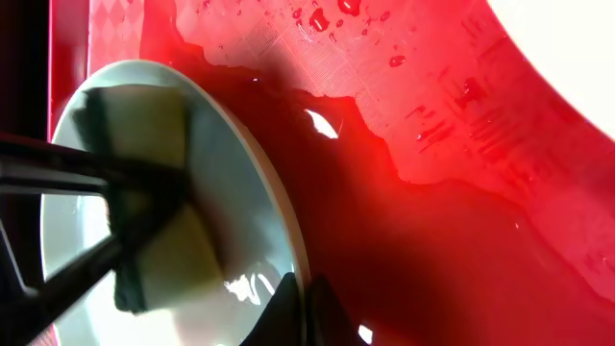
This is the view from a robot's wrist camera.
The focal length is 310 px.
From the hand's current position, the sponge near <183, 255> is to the left.
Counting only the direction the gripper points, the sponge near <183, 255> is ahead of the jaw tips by 2 cm.
